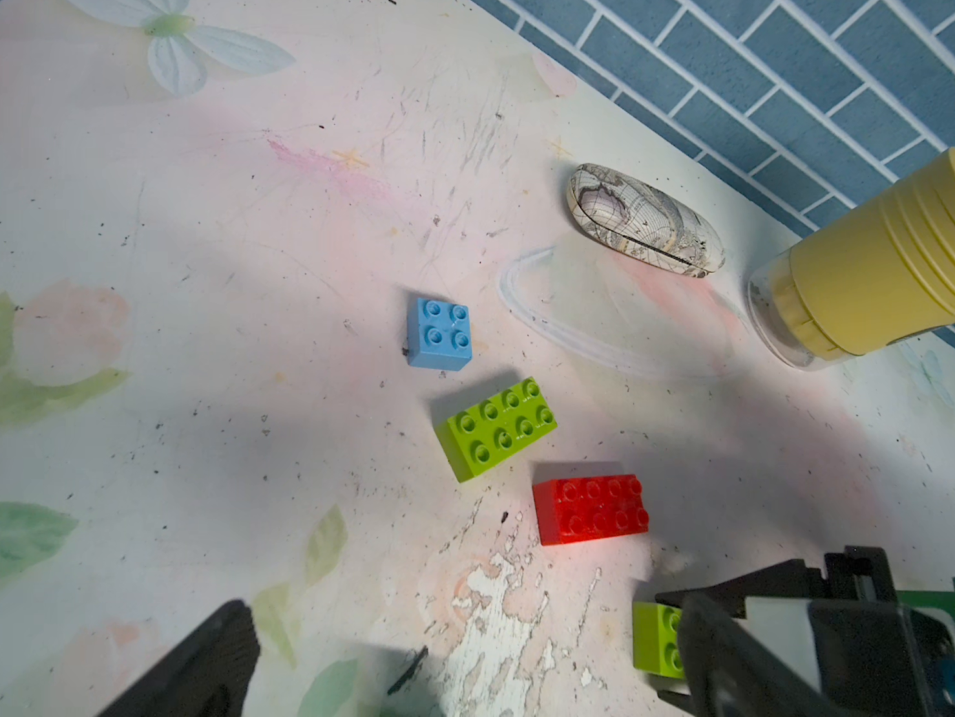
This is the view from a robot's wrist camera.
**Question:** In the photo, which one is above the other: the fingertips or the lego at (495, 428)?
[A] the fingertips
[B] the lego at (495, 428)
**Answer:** [B]

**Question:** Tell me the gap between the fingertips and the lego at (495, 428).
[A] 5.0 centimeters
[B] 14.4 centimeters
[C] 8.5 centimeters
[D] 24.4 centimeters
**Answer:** [B]

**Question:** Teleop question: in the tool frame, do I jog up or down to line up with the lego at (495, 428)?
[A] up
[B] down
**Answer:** [B]

